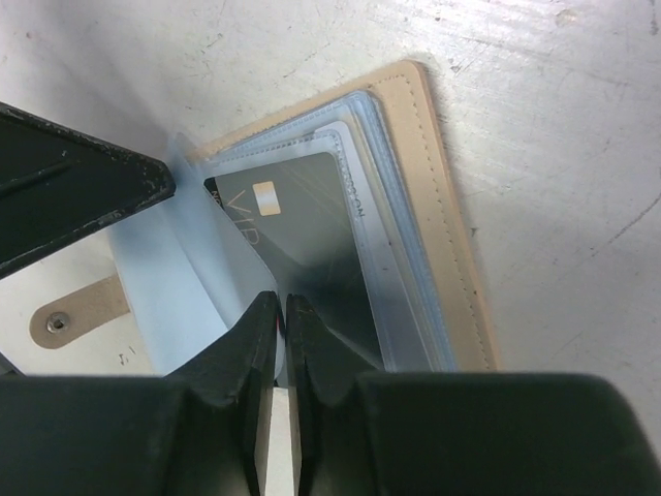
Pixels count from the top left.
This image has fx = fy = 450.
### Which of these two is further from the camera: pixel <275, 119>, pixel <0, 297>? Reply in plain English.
Seen from the camera, of pixel <275, 119> and pixel <0, 297> the further one is pixel <0, 297>.

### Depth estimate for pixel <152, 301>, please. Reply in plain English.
The distance between the lens and pixel <152, 301> is 20.1 centimeters.

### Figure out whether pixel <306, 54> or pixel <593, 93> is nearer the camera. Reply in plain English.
Of the two, pixel <593, 93> and pixel <306, 54>, the one nearest the camera is pixel <593, 93>.

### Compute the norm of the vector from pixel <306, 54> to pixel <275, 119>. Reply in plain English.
The straight-line distance between pixel <306, 54> and pixel <275, 119> is 2.3 centimeters.

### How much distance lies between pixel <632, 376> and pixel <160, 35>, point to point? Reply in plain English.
The distance separating pixel <632, 376> and pixel <160, 35> is roughly 18.4 centimeters.

